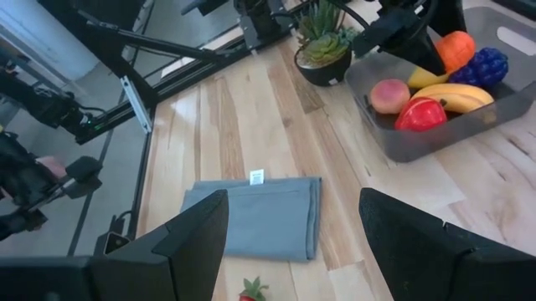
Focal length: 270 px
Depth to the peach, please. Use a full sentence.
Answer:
The z-distance from the camera to the peach is 37.8 centimetres.
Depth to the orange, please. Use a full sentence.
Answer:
The z-distance from the camera to the orange is 30.6 centimetres.
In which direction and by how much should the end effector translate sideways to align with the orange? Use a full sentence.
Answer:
Taken left-right from the claw, the orange is located 19.9 centimetres right.
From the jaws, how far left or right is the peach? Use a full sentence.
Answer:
I need to move sideways to line up with the peach, and the move is 15.4 centimetres right.
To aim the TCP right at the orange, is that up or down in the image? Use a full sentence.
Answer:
For the fingers to point right at the orange, the wrist-cam view says move up.
